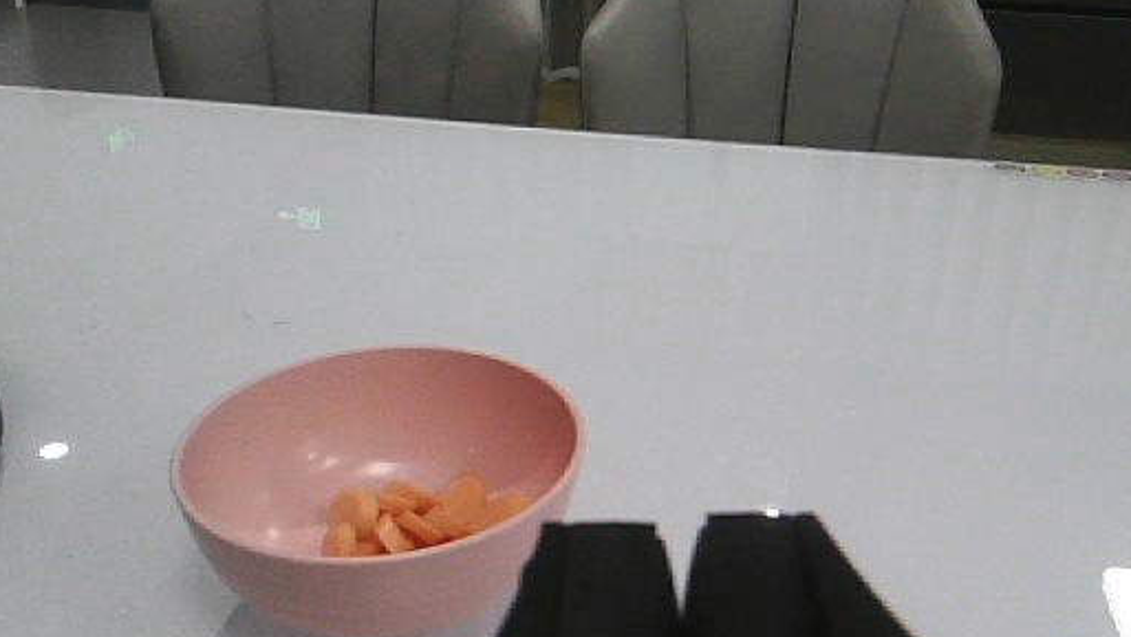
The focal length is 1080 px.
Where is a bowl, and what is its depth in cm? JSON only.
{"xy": [424, 415], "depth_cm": 42.6}
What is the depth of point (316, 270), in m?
0.64
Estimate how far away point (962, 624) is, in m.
0.38
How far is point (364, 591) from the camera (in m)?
0.32
